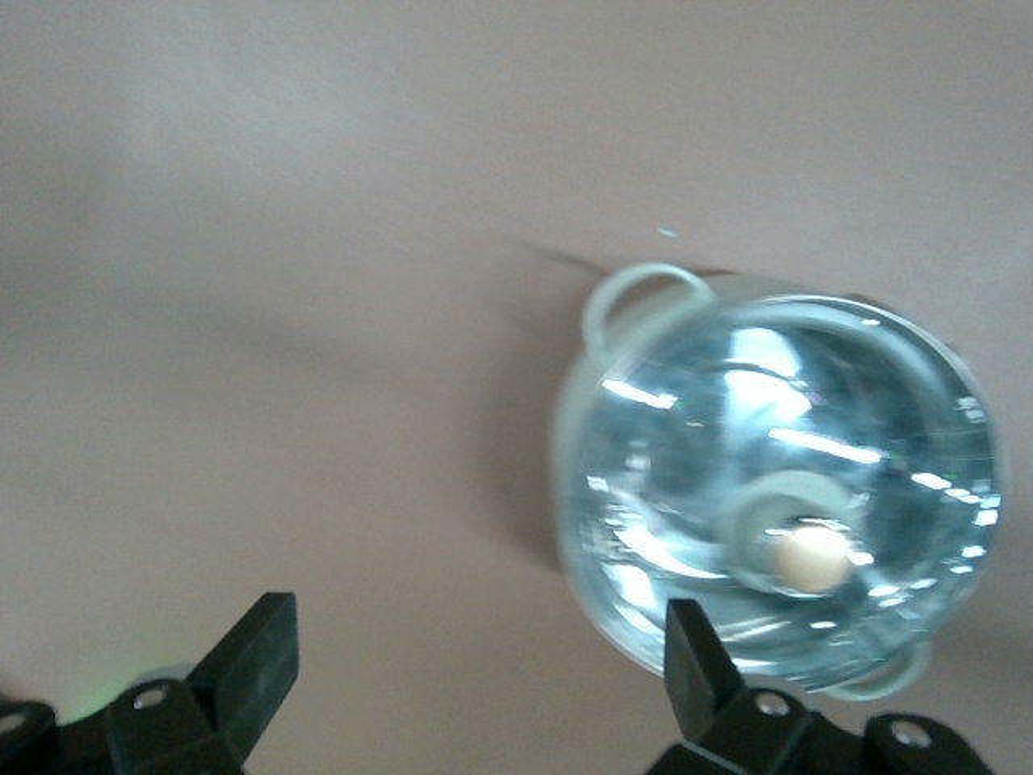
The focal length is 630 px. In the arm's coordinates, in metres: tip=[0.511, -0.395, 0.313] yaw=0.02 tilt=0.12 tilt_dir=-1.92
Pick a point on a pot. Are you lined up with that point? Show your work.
Pot: pixel (759, 501)
Spot straight below the gripper: (526, 392)
Gap right in the picture ≈ 0.122 m
Gap up in the picture ≈ -0.022 m
Picture right, in the arm's axes = (cos(yaw), sin(yaw)) = (cos(0.02), sin(0.02)) = (1.000, 0.020)
Picture up, in the arm's axes = (-sin(yaw), cos(yaw)) = (-0.020, 1.000)
Move = gap right · picture right + gap up · picture up = 0.122 · (1.000, 0.020) + (-0.022) · (-0.020, 1.000) = (0.122, -0.020) m
New position = tip + move = (0.511, -0.395) + (0.122, -0.020) = (0.633, -0.415) m
Length of the move = √(0.122² + (-0.020)²) = 0.124 m
Lined up (within 0.02 m)? 0.124 ≥ 0.02, so no
